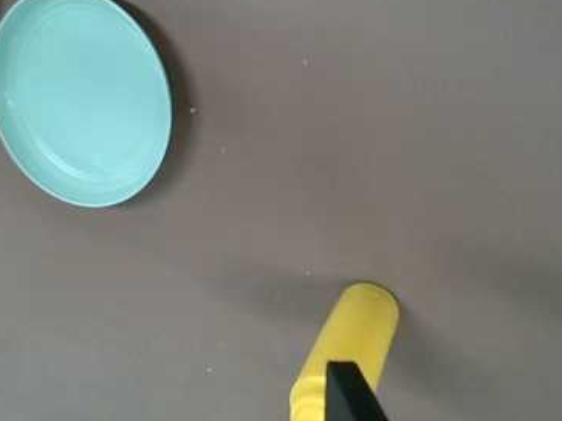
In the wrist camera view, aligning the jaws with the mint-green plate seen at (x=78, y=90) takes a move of 9 centimeters left and 7 centimeters up.
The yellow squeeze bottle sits 28 centimeters from the gripper's fingertips.
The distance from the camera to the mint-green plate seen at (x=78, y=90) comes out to 55 centimeters.
